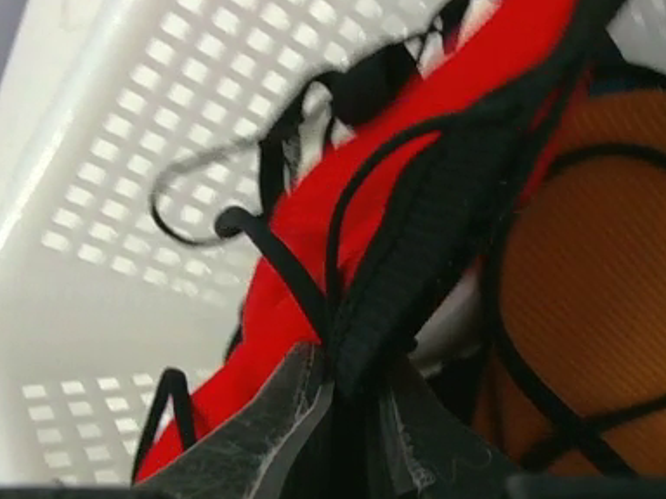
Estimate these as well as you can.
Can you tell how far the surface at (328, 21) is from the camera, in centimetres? 27.1 centimetres
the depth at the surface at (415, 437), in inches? 3.7 inches
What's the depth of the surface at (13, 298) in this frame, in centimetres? 28.4 centimetres
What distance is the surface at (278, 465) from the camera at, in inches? 3.4 inches
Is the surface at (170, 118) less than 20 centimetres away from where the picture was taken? nope
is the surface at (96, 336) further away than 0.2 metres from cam yep
